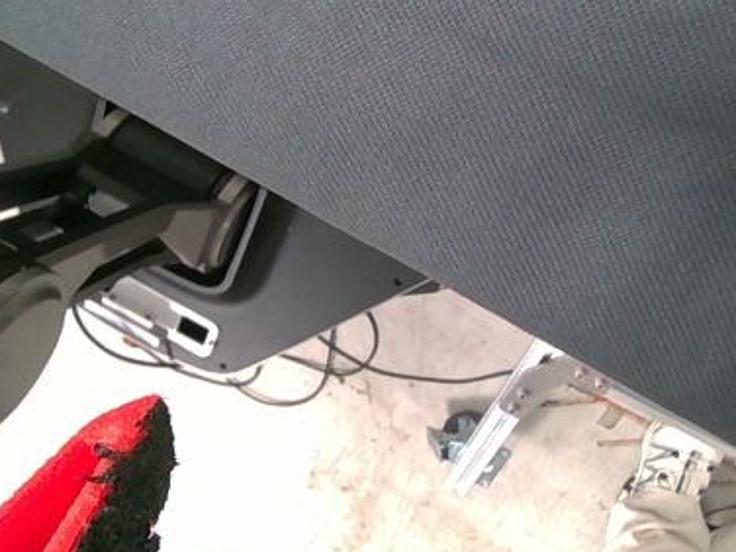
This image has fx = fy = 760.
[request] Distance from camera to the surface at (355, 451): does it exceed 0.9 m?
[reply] yes
